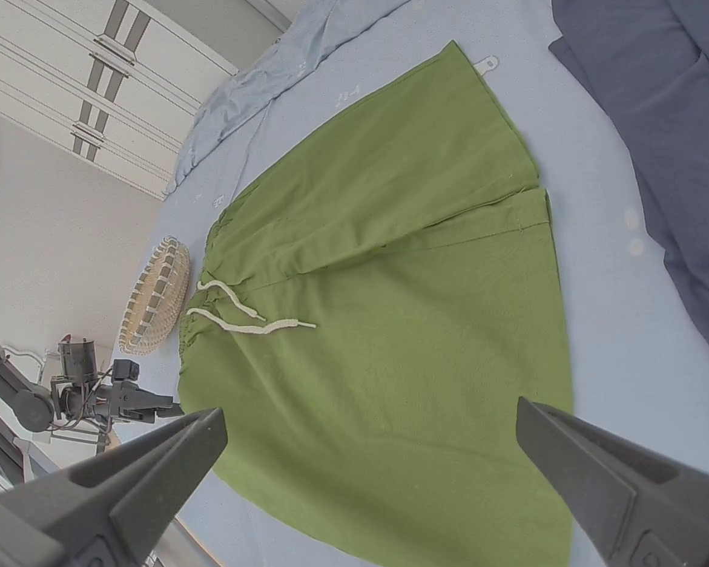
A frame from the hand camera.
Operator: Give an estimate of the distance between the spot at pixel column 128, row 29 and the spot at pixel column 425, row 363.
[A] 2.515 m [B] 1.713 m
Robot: B
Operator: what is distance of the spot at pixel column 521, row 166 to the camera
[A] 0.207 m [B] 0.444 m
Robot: A
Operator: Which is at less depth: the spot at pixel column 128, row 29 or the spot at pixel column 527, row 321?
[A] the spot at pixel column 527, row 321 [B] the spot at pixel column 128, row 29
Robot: A
